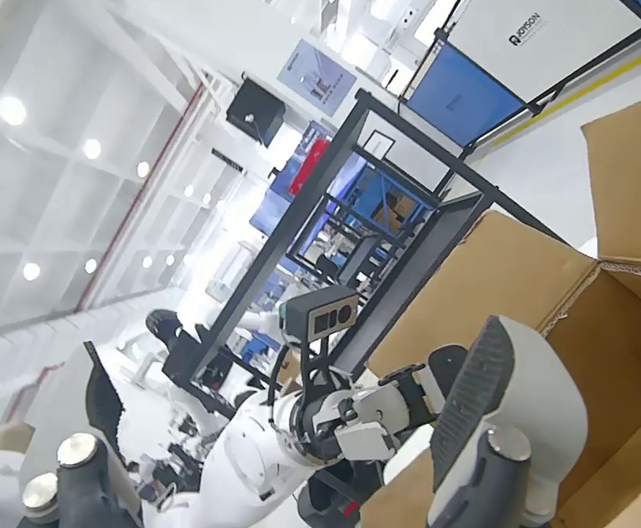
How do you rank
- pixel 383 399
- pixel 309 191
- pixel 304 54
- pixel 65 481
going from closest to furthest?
pixel 65 481 → pixel 383 399 → pixel 309 191 → pixel 304 54

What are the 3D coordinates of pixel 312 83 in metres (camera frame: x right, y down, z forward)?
(-0.085, -1.649, 3.712)

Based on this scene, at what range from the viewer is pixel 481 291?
410 mm

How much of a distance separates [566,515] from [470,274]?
0.899 feet

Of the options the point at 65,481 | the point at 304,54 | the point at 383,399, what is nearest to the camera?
the point at 65,481

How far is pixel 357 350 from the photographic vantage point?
36.22 inches

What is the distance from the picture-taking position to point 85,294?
5.406 m

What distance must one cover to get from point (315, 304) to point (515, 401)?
0.258m

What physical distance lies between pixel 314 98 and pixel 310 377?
372.5cm

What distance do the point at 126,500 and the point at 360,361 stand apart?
81.0cm

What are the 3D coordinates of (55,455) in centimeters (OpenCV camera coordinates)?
(-6.0, 4.3, 7.8)

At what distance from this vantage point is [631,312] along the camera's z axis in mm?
366

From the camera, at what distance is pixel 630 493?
0.339m

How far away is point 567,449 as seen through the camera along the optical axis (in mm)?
75

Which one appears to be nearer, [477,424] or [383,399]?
[477,424]

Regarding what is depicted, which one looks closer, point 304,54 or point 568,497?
point 568,497

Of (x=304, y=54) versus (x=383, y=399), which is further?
(x=304, y=54)

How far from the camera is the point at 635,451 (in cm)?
36.2

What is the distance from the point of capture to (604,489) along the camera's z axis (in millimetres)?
364

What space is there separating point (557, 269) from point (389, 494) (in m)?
0.290

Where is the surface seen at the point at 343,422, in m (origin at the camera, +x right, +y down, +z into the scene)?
(0.018, 0.138, 0.310)

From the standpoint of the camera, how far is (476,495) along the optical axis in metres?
0.066
